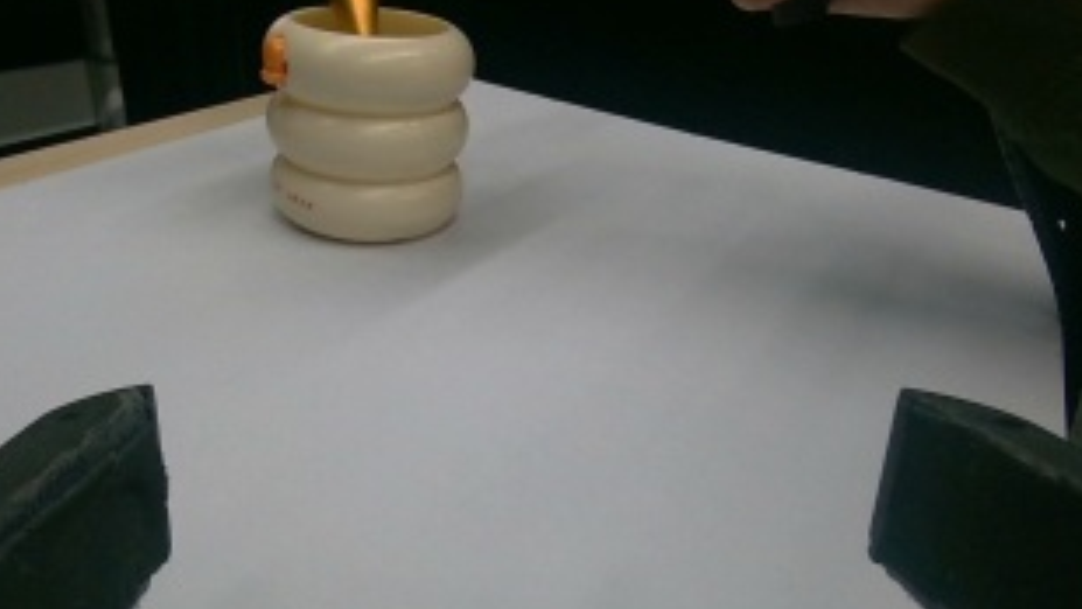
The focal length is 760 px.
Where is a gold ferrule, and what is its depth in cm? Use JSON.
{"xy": [344, 5], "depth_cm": 38.1}
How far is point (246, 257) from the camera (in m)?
0.37
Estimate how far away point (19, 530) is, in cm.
6.2
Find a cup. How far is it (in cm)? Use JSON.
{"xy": [365, 113], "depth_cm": 35.0}
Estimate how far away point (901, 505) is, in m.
0.09
